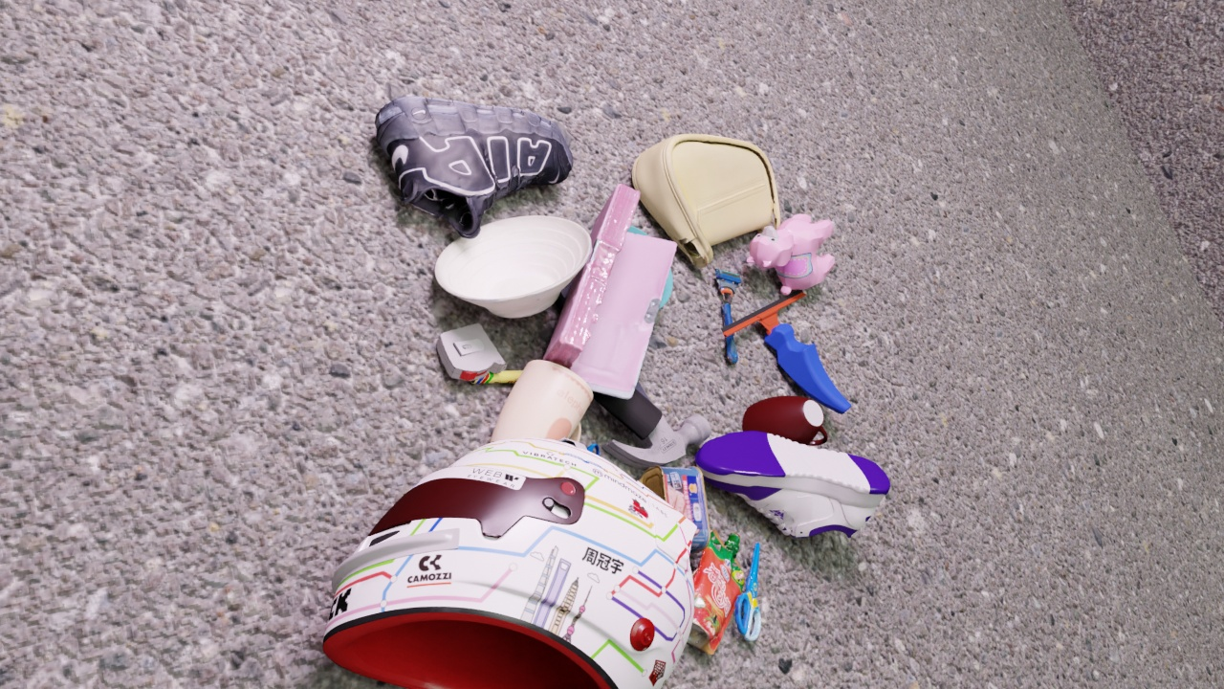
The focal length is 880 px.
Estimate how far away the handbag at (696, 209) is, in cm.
125.6
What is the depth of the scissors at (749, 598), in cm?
105.6
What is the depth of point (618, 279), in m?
0.955
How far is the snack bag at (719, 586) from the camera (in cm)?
102.5
